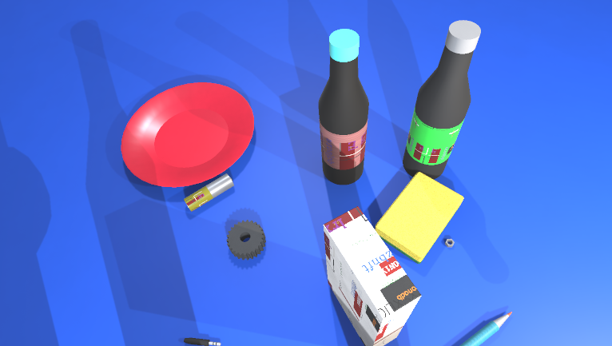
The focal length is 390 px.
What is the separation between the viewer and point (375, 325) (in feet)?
1.119

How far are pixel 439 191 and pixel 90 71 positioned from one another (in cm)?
66.0

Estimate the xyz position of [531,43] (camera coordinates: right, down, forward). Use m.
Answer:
(0.401, -0.230, 0.698)

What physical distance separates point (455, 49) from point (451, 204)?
0.207 m

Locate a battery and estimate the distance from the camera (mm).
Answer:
(208,192), 554 mm

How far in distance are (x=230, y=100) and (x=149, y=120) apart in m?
0.136

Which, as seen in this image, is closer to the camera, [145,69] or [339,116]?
[339,116]

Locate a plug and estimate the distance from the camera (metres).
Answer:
(200,342), 0.458 metres

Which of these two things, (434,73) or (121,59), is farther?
(121,59)

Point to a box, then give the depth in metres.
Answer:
(367, 280), 0.321 metres

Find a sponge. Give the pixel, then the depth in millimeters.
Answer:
(418,216), 504 millimeters

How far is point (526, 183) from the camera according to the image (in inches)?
21.55

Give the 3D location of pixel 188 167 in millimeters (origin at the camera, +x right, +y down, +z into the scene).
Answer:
(-179, -9, 599)

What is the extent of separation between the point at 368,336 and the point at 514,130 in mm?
395

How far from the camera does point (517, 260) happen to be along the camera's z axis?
1.609 ft

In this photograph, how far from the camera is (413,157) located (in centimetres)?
53.3

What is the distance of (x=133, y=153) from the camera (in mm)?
607

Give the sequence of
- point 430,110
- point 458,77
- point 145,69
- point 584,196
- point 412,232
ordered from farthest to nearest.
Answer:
point 145,69
point 584,196
point 412,232
point 430,110
point 458,77

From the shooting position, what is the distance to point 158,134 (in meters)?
0.640

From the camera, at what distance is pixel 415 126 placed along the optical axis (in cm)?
49.4

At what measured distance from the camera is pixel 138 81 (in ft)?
2.355
